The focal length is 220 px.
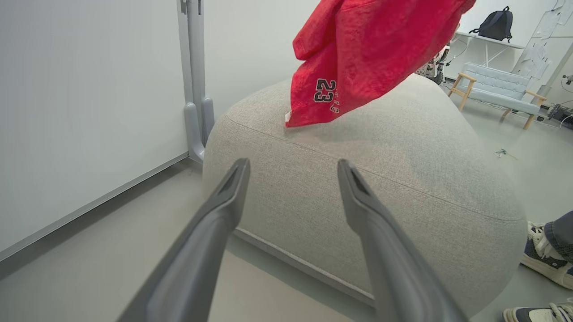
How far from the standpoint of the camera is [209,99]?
0.678 m

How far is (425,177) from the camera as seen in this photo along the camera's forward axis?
11.93 inches

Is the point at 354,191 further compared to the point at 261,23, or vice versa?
the point at 261,23

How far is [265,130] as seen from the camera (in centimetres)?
36.3

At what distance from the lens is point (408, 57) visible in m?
0.267

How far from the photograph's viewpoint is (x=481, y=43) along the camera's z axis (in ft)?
8.930

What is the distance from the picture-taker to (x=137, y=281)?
421 mm

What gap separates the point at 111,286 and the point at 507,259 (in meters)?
0.663

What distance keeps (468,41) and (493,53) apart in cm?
33.7

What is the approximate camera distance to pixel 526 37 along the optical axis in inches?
97.32

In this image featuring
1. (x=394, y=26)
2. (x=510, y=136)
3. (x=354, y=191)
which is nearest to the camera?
(x=354, y=191)

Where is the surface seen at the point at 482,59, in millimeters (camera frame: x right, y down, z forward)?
(2466, -1188, 2662)

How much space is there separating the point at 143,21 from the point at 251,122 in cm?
33.0

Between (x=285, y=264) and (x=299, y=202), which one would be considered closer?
(x=299, y=202)

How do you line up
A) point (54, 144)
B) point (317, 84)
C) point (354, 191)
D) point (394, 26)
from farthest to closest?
1. point (54, 144)
2. point (317, 84)
3. point (394, 26)
4. point (354, 191)

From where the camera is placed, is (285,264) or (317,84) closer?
(317,84)

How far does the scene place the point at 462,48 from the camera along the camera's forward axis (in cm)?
280.3

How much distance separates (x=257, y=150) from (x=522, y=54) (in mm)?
3760

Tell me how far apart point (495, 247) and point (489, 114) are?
8.702 feet

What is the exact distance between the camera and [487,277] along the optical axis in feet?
0.921

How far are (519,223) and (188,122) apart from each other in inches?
28.58

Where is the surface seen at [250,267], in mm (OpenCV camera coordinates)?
(-86, 260, 488)

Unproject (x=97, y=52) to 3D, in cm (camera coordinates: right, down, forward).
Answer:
(-35.2, -18.5, 38.5)
